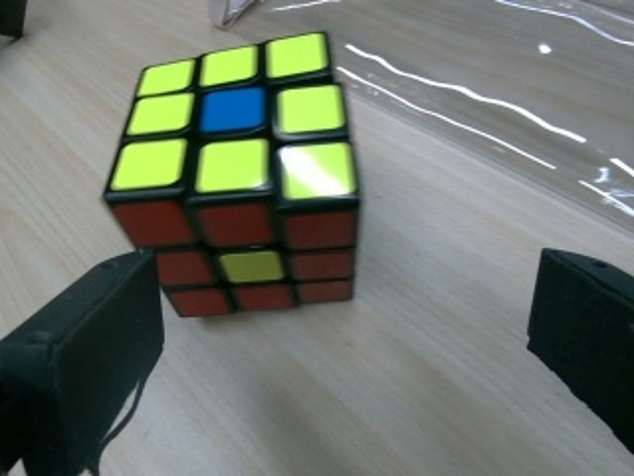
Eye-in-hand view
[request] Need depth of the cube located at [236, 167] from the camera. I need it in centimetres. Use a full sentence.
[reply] From the look of it, the cube located at [236, 167] is 9.7 cm from the camera.
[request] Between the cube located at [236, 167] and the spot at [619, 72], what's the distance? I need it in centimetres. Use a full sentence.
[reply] distance from the cube located at [236, 167] to the spot at [619, 72] is roughly 17.0 cm
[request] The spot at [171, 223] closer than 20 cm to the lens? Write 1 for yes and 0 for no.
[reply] 1
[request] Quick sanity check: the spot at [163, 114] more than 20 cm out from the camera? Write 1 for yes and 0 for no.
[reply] 0
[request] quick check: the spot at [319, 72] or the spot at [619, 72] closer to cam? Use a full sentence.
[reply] When the spot at [319, 72] and the spot at [619, 72] are compared by distance to the camera, the closer is the spot at [319, 72].
